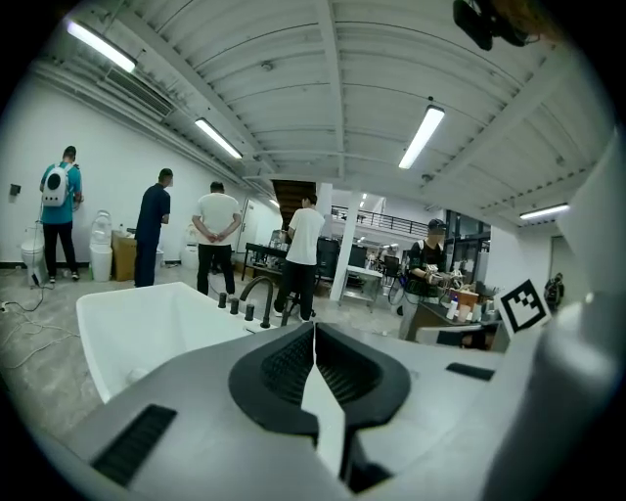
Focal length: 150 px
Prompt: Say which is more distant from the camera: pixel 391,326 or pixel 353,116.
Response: pixel 391,326

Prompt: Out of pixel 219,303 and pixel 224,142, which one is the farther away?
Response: pixel 224,142

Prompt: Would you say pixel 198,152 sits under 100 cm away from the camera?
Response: nope

